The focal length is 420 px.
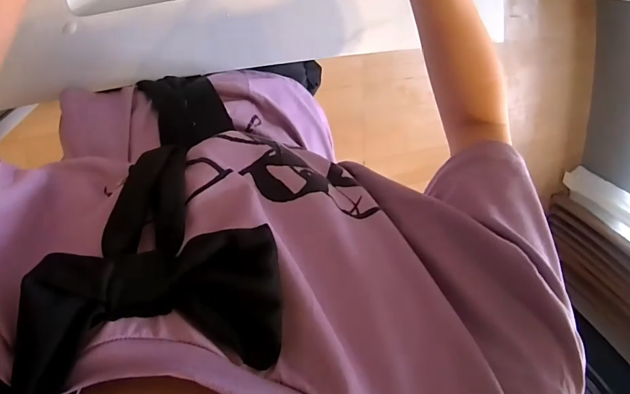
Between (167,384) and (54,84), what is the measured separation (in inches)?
16.13

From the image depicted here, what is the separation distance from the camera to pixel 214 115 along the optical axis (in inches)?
14.65

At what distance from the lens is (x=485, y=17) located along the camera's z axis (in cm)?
55.5

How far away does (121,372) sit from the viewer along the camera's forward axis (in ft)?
0.518

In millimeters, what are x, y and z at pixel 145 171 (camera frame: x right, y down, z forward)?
(-107, -15, 249)

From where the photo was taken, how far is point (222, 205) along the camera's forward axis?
9.42 inches

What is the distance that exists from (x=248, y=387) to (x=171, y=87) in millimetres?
328

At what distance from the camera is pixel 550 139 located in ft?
6.164

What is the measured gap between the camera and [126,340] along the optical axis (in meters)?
0.171

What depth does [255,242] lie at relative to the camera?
0.680 ft

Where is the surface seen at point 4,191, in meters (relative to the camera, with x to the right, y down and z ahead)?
(-0.180, 0.002, 0.198)

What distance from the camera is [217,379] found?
0.164m

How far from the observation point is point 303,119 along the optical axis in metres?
0.466

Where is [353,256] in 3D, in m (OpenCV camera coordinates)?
(0.023, 0.034, 0.240)
